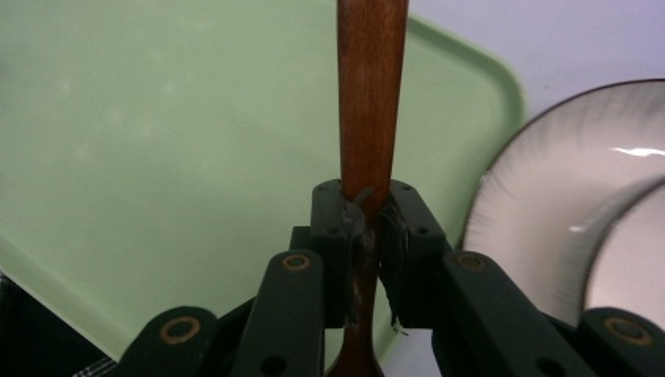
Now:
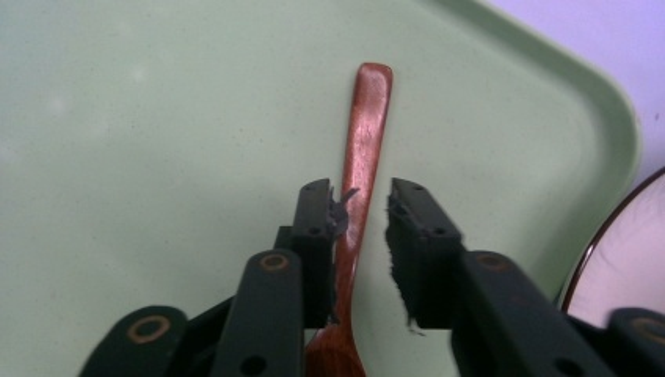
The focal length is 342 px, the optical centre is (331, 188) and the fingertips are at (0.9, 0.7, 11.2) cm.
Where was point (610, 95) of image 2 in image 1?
[504, 73]
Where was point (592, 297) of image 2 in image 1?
[494, 218]
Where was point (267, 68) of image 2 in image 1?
[261, 77]
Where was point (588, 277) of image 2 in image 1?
[486, 199]
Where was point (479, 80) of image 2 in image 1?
[413, 71]
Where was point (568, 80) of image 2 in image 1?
[477, 65]
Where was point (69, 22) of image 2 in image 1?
[118, 56]
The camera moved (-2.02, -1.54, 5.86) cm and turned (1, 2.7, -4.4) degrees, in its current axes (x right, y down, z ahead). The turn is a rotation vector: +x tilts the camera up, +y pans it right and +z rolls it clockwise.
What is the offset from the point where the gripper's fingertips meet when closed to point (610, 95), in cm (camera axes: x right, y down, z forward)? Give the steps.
Same point in image 1: (504, 73)
Lens distortion: small
Without the rotation = (504, 73) rotated by (-1, -2.7, 4.4) degrees = (491, 95)
Disparity in x = 491 - 610 = -119 px
Pixels from centre = 491 - 331 = 160 px
Depth = (focal length * move right - pixels from centre * move ahead) / disparity = (342 * (-2.02) - 160 * 5.86) / (-119) = (-690.84 - 937.6) / (-119) = -1628.44 / (-119) = 13.7 cm
Right of the camera = (x - centre x) * depth / focal length = (610 - 331) * 13.7 / 342 = 11.2 cm
Down from the camera = (y - centre y) * depth / focal length = (95 - 188) * 13.7 / 342 = -3.7 cm
From the fingertips = (right, down, depth) - fingertips = (11.2, -3.7, 13.7) - (0.9, 0.7, 11.2) = (10.3, -4.4, 2.5) cm
Is that point where the fingertips would close? no
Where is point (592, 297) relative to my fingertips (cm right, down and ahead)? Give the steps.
Same point in image 1: (494, 218)
Lens distortion: small
Without the rotation = (494, 218) rotated by (-1, -2.7, 4.4) degrees = (472, 235)
Disparity in x = 472 - 592 = -120 px
Pixels from centre = 472 - 331 = 141 px
Depth = (focal length * move right - pixels from centre * move ahead) / disparity = (342 * (-2.02) - 141 * 5.86) / (-120) = (-690.84 - 826.26) / (-120) = -1517.1 / (-120) = 12.6 cm
Right of the camera = (x - centre x) * depth / focal length = (592 - 331) * 12.6 / 342 = 9.6 cm
Down from the camera = (y - centre y) * depth / focal length = (297 - 188) * 12.6 / 342 = 4.0 cm
From the fingertips = (right, down, depth) - fingertips = (9.6, 4.0, 12.6) - (0.9, 0.7, 11.2) = (8.7, 3.3, 1.4) cm
Is that point where the fingertips would close? no
